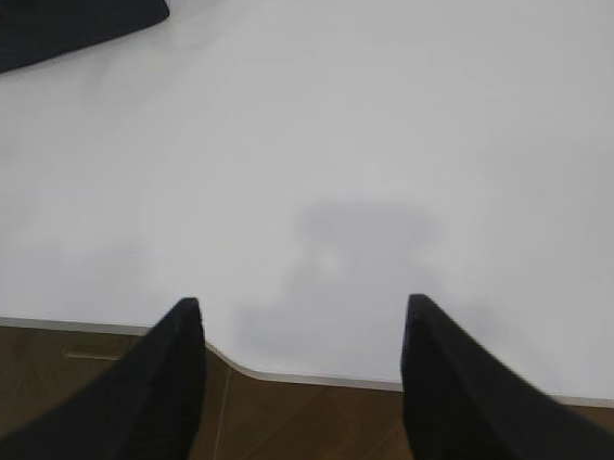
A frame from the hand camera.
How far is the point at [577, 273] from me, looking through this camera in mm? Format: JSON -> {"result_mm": 378}
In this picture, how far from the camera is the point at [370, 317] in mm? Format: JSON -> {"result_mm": 361}
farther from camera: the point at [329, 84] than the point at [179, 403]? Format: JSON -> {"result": true}
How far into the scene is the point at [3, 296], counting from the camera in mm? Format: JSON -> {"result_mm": 370}
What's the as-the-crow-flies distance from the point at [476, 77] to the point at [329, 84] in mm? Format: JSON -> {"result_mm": 135}
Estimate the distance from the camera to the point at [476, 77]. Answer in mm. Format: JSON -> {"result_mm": 488}
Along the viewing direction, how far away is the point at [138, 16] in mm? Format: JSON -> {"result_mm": 515}
